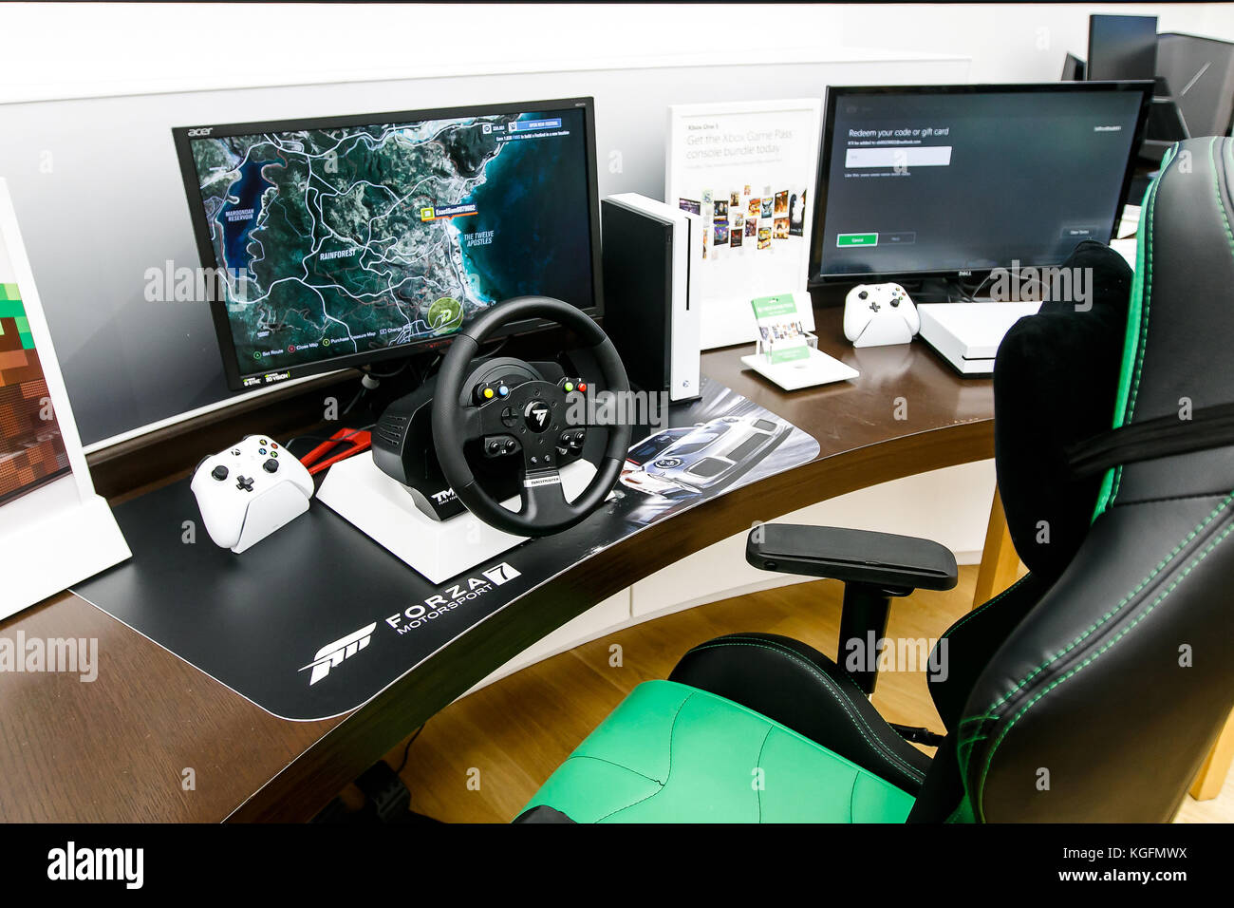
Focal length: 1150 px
Question: what is distance between the card stand @ column 800, row 367 and the green seat cushion @ column 710, row 769
[1] 0.41 meters [2] 0.22 meters [3] 0.76 meters
Answer: [3]

Question: what is distance between the acer monitor @ column 387, row 227 and the forza motorsport 7 desk mat @ column 357, row 583
[1] 0.49 meters [2] 0.95 meters [3] 3.61 meters [4] 1.85 meters
Answer: [1]

Question: what is distance between the spot at pixel column 775, row 310 and the white xbox controller @ column 250, row 492
[1] 0.35 meters [2] 0.56 meters [3] 0.90 meters
Answer: [3]

Question: what is distance between the spot at pixel column 243, row 172 and the spot at pixel column 137, row 394
[1] 0.36 meters [2] 0.17 meters [3] 1.65 meters [4] 0.77 meters
Answer: [1]

Question: Is the separation between the white xbox controller @ column 250, row 492 and the camera under 1.1 meters?
[1] No [2] Yes
Answer: [1]

Question: Which object, the green seat cushion or the card stand @ column 800, row 367, has more distance to the camera?
[1] the green seat cushion [2] the card stand
Answer: [2]

Question: Range to the spot at pixel column 137, row 394?
[1] 1.56 meters [2] 3.08 meters [3] 2.19 meters
Answer: [1]

Question: For this image, is the acer monitor @ column 387, row 227 less than 3.7 meters away from the camera?
[1] No [2] Yes
Answer: [2]

